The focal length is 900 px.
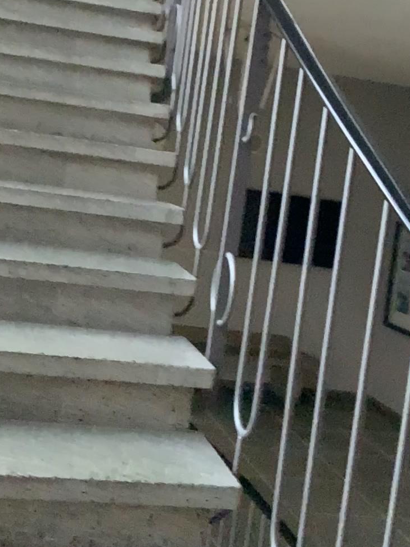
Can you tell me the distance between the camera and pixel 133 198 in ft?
9.16

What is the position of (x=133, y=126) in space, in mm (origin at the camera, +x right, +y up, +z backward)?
(-250, 511, -3115)

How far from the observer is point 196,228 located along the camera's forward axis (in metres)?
2.60

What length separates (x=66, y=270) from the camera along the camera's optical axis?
7.93 ft

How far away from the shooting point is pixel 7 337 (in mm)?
2091

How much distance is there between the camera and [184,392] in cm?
213

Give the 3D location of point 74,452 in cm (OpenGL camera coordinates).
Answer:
(-27, -37, -191)

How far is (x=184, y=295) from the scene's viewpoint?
2421 mm

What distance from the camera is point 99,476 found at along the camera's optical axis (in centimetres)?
181

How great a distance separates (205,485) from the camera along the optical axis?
1.86 meters

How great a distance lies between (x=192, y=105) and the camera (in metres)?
2.87
